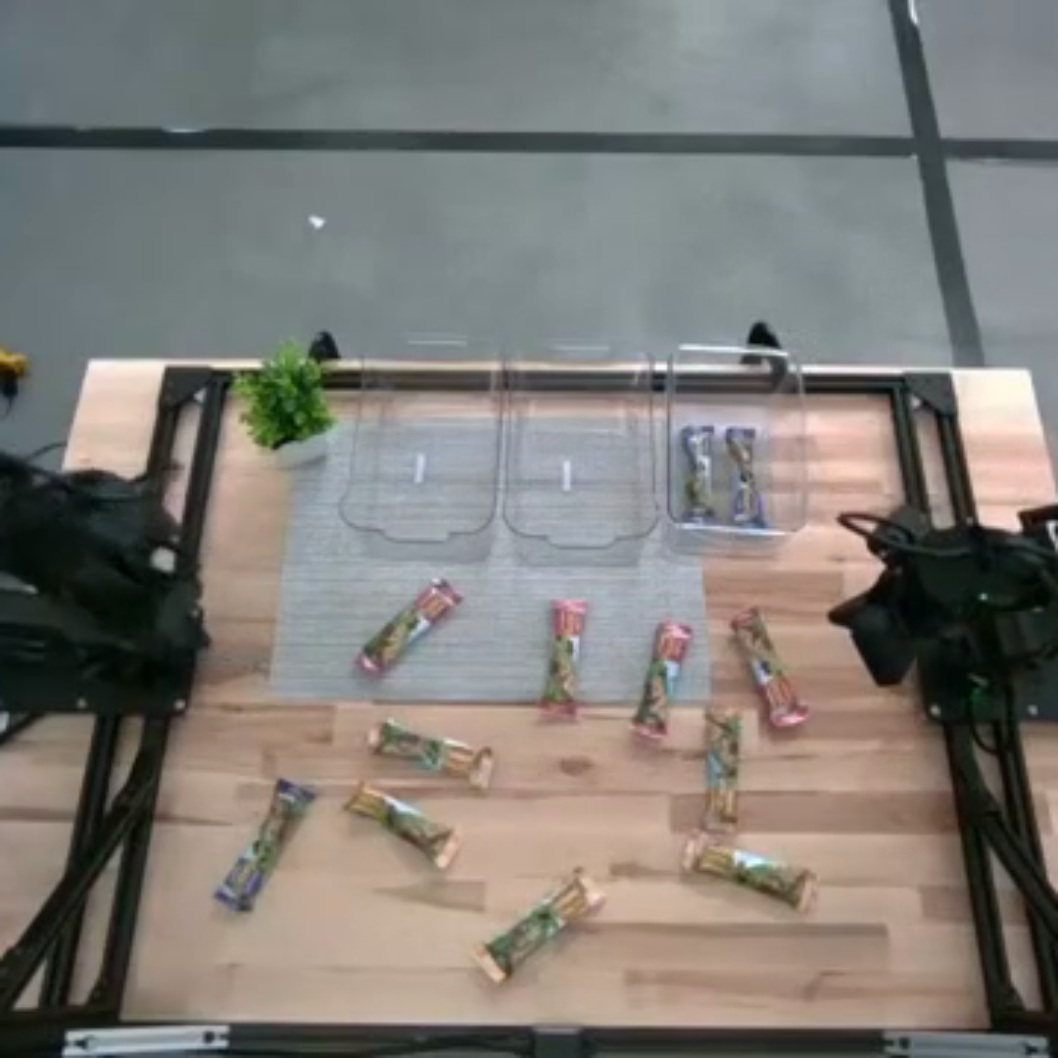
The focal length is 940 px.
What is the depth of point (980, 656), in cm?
91.6
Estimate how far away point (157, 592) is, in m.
0.755
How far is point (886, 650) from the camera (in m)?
0.776
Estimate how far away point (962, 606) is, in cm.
78.3
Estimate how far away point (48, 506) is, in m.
0.669
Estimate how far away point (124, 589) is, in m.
0.775
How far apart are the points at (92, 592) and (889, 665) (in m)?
0.655
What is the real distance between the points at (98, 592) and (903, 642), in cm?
66.9
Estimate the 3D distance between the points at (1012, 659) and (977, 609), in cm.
15.6
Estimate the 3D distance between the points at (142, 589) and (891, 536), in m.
0.638
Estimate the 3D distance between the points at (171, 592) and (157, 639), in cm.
3.8
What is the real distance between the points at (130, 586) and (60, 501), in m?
0.135
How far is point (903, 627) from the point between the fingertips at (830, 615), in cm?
10.3
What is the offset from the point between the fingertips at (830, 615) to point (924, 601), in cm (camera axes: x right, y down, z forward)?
4.9, -2.2, -10.2
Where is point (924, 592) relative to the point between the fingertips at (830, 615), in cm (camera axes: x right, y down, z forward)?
4.9, -3.0, -10.2
